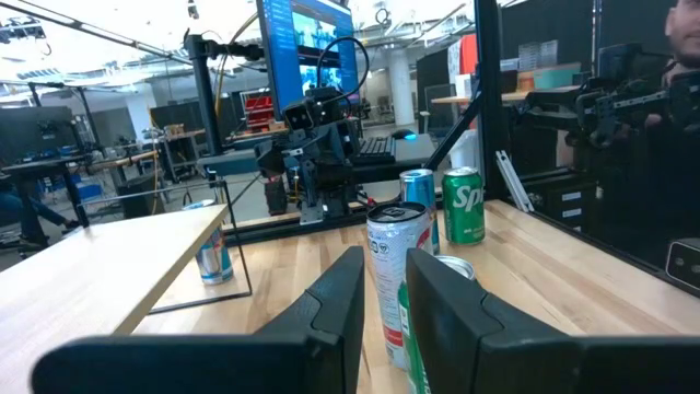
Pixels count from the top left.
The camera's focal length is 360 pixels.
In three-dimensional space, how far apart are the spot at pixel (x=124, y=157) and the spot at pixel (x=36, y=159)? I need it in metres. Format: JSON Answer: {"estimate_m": 0.90}
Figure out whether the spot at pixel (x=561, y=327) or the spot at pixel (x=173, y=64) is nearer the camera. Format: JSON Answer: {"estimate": "spot at pixel (x=561, y=327)"}
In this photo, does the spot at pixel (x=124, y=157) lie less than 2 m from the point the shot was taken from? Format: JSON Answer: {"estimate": false}
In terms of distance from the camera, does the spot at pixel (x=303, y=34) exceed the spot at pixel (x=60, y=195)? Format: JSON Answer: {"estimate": false}
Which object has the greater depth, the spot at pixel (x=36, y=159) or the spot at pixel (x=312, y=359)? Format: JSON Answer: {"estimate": "spot at pixel (x=36, y=159)"}
